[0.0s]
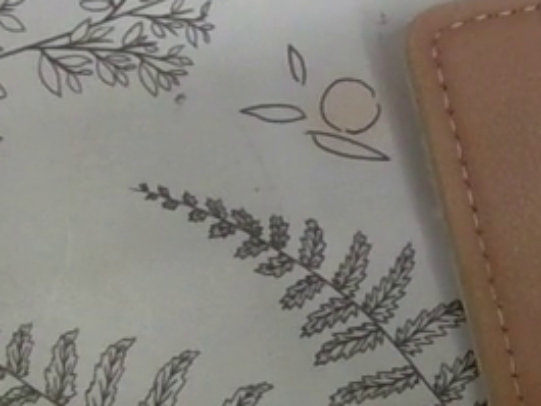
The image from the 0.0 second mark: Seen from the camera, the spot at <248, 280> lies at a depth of 10.0 cm.
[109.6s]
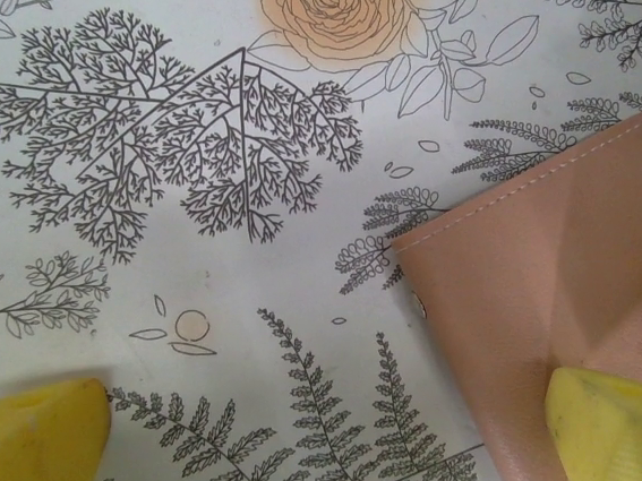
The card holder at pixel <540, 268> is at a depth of 10.6 cm.
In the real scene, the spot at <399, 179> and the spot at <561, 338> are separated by 5.3 cm, point to point.
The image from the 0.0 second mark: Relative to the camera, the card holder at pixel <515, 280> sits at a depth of 9.6 cm.
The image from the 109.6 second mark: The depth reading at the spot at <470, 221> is 10.7 cm.
